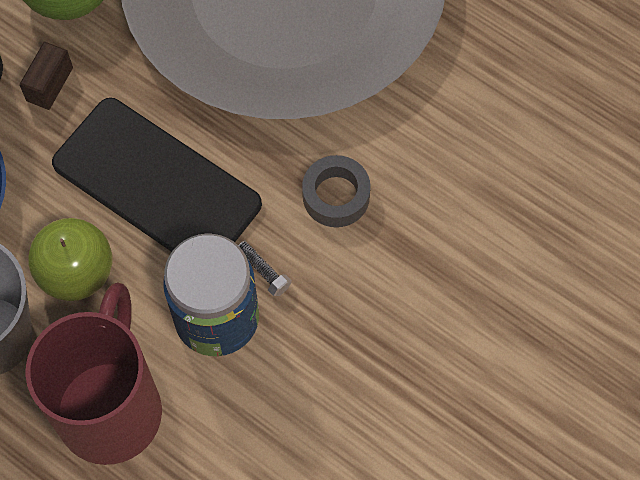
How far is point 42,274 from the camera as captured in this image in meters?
1.012

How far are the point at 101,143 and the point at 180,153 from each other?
0.061 m

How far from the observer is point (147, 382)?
37.03 inches

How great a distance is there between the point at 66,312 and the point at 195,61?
220 millimetres

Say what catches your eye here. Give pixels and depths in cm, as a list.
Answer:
- jar (211, 294): 95.2 cm
- block (46, 75): 108.8 cm

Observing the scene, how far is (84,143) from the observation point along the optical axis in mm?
1091

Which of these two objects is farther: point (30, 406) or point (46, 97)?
point (46, 97)

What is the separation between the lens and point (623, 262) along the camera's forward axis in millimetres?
1062

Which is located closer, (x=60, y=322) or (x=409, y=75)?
(x=60, y=322)

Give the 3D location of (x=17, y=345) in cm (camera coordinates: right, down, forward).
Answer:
(-21.0, 7.3, 99.4)

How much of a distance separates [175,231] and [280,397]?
148 millimetres

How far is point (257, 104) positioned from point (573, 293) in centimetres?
27.6

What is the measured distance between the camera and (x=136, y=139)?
1.092m

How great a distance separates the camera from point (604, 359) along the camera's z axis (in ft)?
3.392

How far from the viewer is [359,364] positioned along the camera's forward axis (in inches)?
40.69

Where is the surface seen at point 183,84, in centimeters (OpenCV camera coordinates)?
(-10.4, -11.9, 109.2)

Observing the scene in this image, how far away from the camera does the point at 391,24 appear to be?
1.126 metres

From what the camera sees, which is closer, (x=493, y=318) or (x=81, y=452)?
(x=81, y=452)
